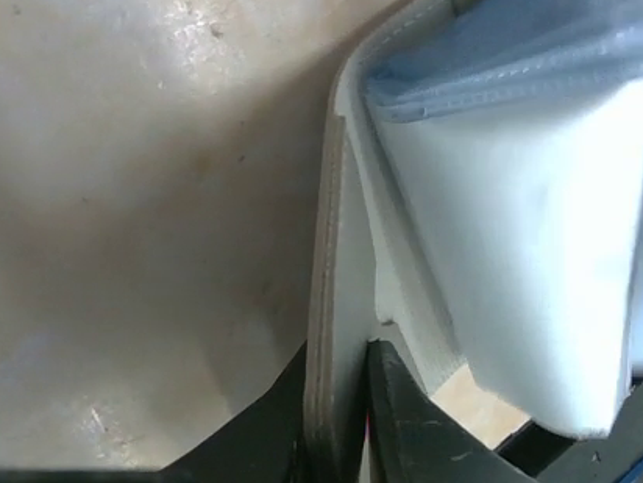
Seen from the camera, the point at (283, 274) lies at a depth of 5.7 inches.
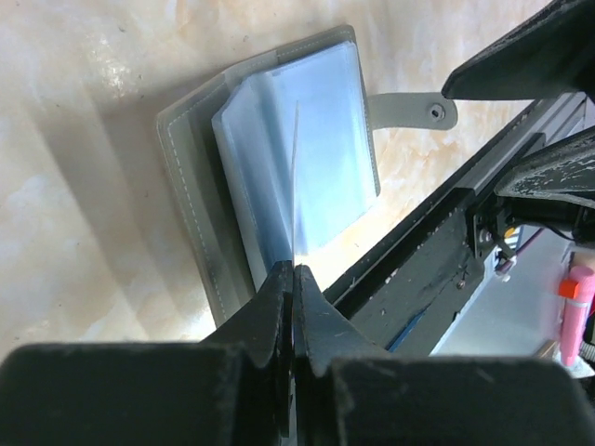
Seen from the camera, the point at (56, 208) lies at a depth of 5.4 inches.
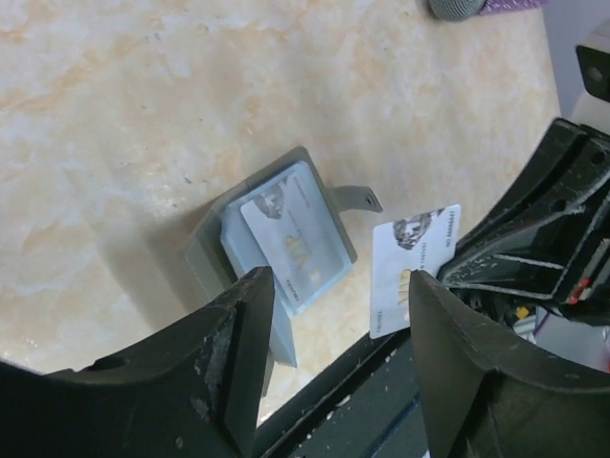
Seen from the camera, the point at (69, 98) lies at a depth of 9.8 inches.
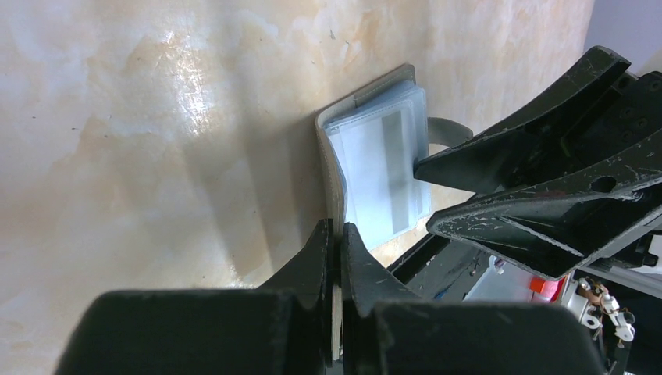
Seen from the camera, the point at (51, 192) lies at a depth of 4.1 inches.
